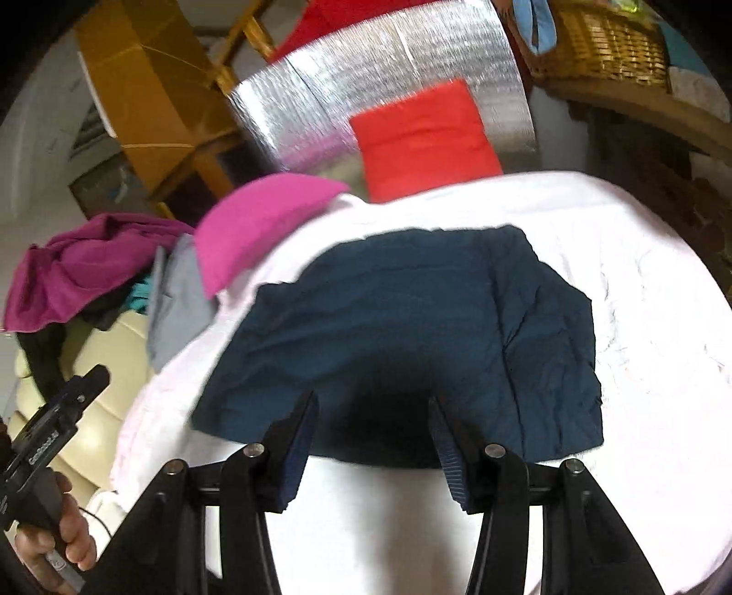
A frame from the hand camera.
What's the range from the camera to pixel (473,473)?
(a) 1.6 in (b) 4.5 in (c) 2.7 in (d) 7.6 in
(c) 2.7 in
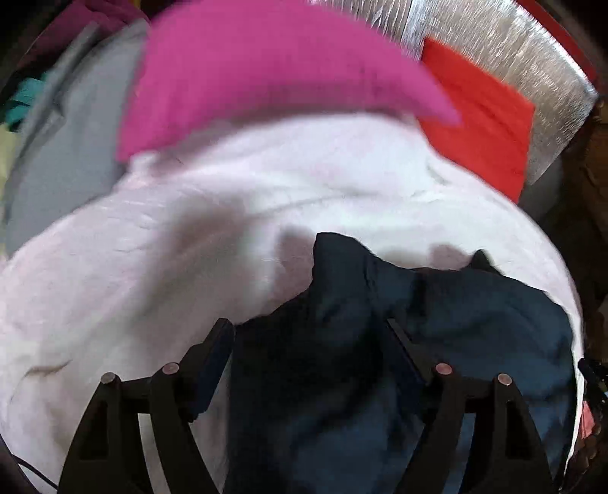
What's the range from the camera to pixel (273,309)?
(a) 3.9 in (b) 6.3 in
(b) 6.3 in
